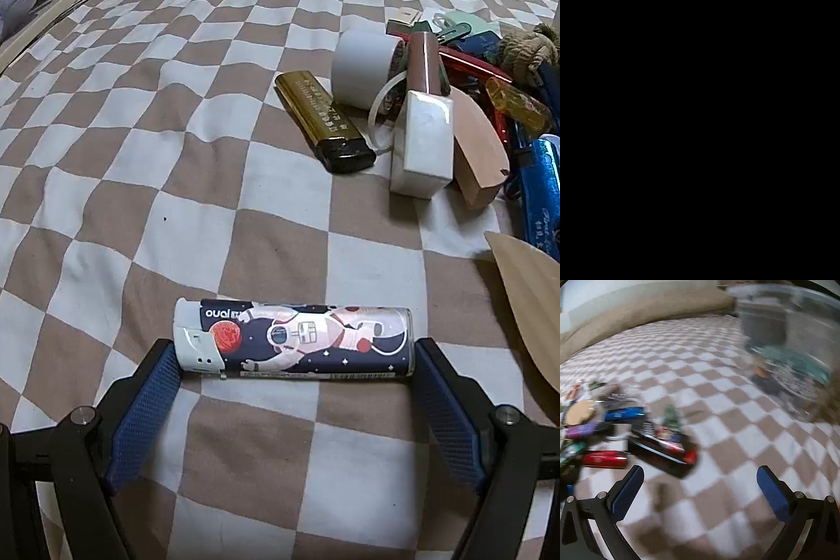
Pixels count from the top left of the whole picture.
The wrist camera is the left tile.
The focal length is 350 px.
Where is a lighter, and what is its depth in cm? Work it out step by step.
Pixel: (295, 342)
Opposite edges: (293, 377), (295, 306)
Apparent size = sqrt((295 - 293)**2 + (377 - 306)**2) = 71 px
True size ~ 2.3 cm
Distance = focal length * true size / apparent size = 350 * 2.3 / 71 = 11.3 cm
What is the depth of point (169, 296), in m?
0.13
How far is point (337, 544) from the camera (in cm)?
8.1
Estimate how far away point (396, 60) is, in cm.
14.5
